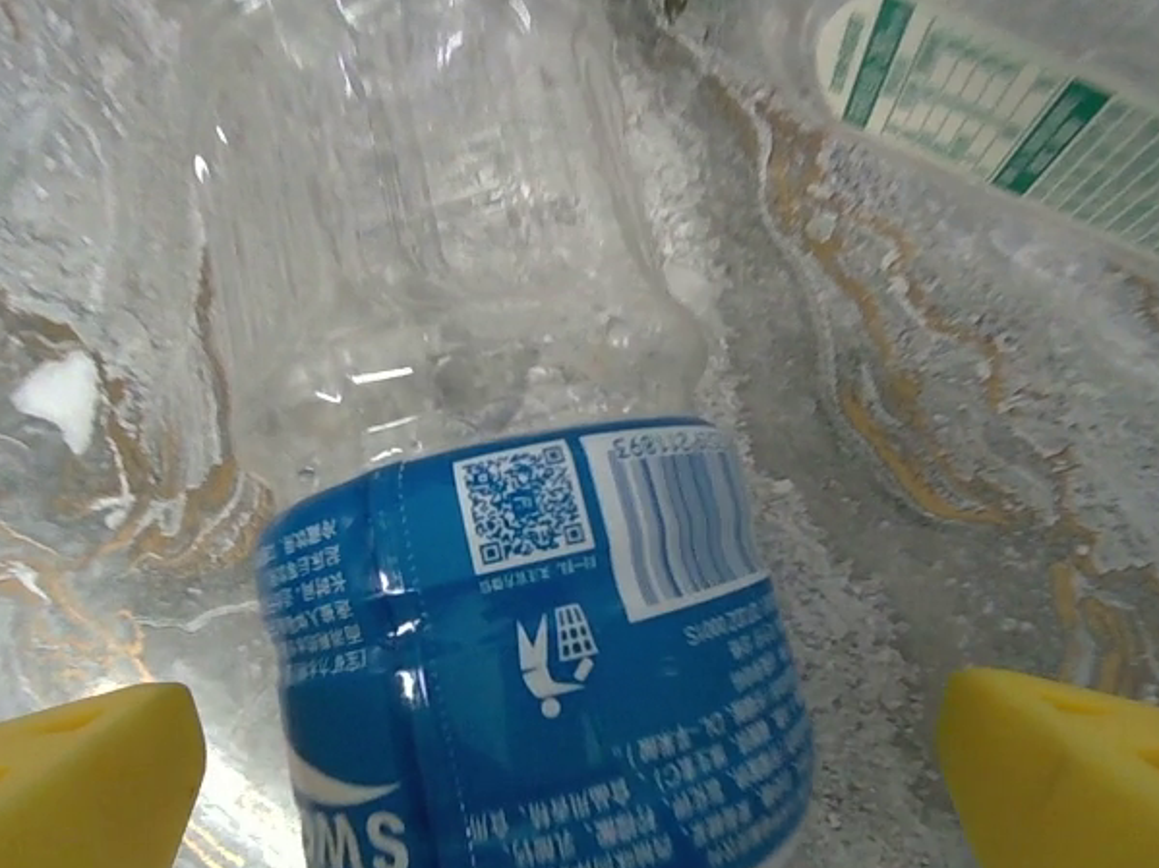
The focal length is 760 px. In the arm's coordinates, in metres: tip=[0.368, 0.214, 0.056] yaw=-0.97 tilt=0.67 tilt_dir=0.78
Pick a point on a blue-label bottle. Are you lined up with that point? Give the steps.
Blue-label bottle: at (536, 638)
Where the gripper would land if it went straight down: (568, 711)
Error right in the picture ≈ 0.001 m
Error up in the picture ≈ 0.010 m
Picture right, in the arm's axes = (cos(yaw), sin(yaw)) = (cos(-0.97), sin(-0.97)) = (0.565, -0.825)
Picture up, in the arm's axes = (-sin(yaw), cos(yaw)) = (0.825, 0.565)
Move = error right · picture right + error up · picture up = 0.001 · (0.565, -0.825) + 0.010 · (0.825, 0.565) = (0.009, 0.005) m
Target = tip + move = (0.368, 0.214) + (0.009, 0.005) = (0.377, 0.219) m
Length of the move = √(0.009² + 0.005²) = 0.010 m
Lined up (within 0.02 m)? 0.010 < 0.02, so yes
